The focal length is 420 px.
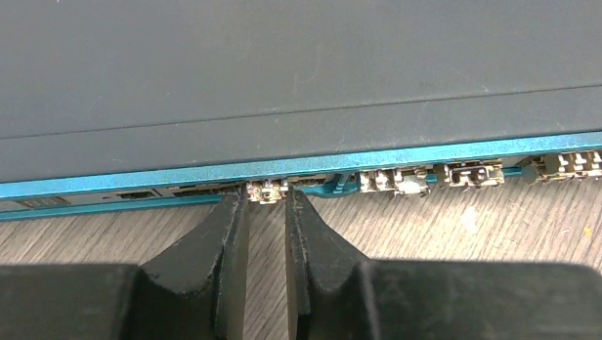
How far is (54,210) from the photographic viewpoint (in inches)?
6.41

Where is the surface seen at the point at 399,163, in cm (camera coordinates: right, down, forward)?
(3.1, -0.2, 13.7)

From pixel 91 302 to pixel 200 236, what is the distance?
65 mm

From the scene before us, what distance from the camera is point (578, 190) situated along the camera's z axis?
18.2 centimetres

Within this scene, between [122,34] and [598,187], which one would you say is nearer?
[122,34]

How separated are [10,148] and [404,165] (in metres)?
0.130

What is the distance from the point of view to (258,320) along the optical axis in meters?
0.161

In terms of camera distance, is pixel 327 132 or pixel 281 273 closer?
pixel 327 132

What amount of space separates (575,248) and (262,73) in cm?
14.0

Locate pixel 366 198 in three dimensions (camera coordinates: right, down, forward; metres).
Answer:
(0.027, 0.012, 0.177)

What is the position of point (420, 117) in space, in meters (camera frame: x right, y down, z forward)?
(0.039, -0.017, 0.141)

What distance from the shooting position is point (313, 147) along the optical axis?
0.137 metres

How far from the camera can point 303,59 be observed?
146mm

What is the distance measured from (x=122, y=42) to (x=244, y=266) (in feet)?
0.302

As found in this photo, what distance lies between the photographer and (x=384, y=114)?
0.463ft

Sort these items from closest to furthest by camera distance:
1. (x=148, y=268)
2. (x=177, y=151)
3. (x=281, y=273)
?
(x=148, y=268) < (x=177, y=151) < (x=281, y=273)

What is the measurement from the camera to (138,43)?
0.479ft

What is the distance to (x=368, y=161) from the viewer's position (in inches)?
5.38

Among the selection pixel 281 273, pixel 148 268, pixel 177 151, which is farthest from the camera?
pixel 281 273

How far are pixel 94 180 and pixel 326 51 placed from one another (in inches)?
3.52

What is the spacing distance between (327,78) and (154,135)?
0.061 m

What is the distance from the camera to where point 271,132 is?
138 mm
